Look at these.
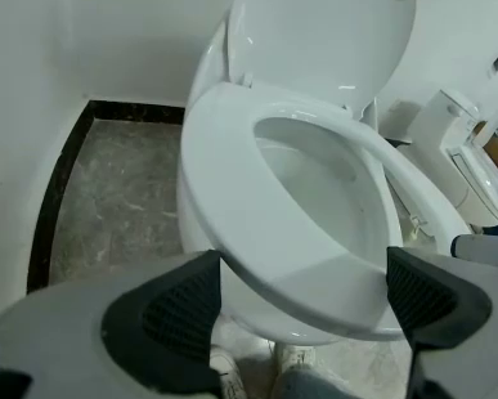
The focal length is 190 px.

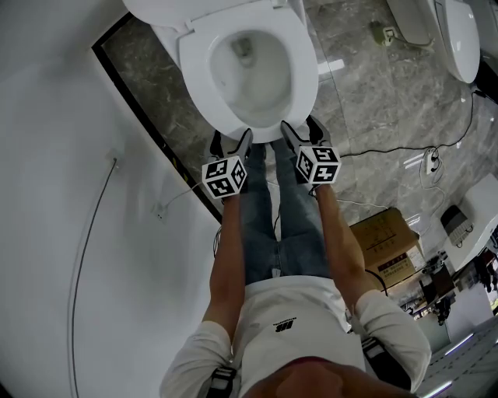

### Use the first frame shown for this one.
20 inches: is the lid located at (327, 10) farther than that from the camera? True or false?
false

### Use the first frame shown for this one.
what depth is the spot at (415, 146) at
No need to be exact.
about 30 inches

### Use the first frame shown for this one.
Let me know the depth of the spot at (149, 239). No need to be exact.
about 22 inches

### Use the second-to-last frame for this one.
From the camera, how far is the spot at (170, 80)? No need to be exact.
about 24 inches

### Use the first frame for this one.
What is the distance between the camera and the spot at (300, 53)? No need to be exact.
about 11 inches

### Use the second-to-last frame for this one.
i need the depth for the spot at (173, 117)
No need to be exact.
about 30 inches

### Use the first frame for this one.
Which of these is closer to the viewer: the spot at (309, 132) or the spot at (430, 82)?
the spot at (309, 132)

